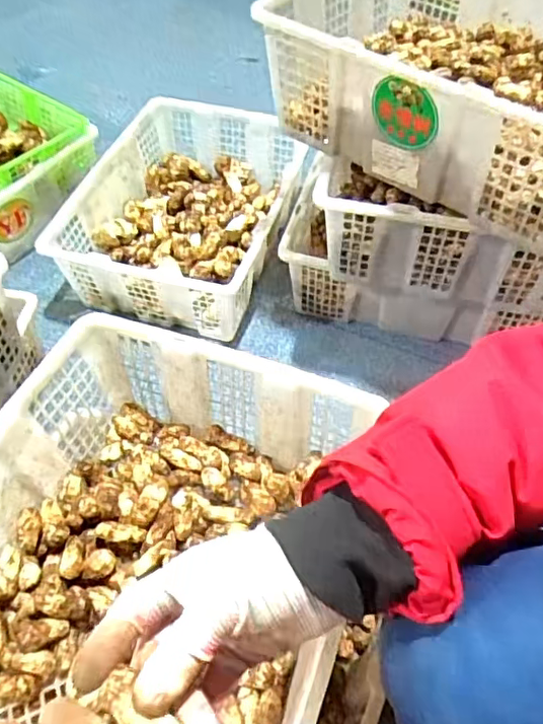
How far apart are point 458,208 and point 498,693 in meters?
0.55

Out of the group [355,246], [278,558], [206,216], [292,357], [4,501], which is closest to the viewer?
[278,558]

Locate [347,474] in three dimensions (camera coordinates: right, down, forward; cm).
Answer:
(4.1, 6.0, 30.9)

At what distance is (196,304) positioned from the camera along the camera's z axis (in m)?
0.94

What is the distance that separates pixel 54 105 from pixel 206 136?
0.969 feet

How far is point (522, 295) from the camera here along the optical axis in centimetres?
78.8

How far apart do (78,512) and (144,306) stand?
0.48m

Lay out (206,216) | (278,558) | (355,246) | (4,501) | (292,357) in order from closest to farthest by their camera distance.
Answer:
(278,558)
(4,501)
(355,246)
(292,357)
(206,216)

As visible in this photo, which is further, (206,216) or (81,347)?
(206,216)

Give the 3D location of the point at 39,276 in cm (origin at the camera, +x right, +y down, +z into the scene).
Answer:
(-45.0, -16.6, 111.7)

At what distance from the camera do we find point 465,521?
31.6cm

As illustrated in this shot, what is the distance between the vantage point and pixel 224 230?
1.10 meters

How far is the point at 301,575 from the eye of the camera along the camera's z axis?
29.6cm

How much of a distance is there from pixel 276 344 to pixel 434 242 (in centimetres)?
34.8

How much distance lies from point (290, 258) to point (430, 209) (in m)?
0.24

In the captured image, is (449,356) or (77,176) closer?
(449,356)

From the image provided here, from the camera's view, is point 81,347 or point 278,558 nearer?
point 278,558

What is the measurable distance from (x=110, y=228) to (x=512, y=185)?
0.68 m

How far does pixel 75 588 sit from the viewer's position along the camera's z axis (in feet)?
1.82

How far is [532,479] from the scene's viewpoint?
0.32 m

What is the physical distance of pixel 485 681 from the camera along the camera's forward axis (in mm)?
294

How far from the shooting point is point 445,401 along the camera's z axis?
1.128ft

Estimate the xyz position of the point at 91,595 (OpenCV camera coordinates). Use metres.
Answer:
(-0.175, 0.227, 0.561)
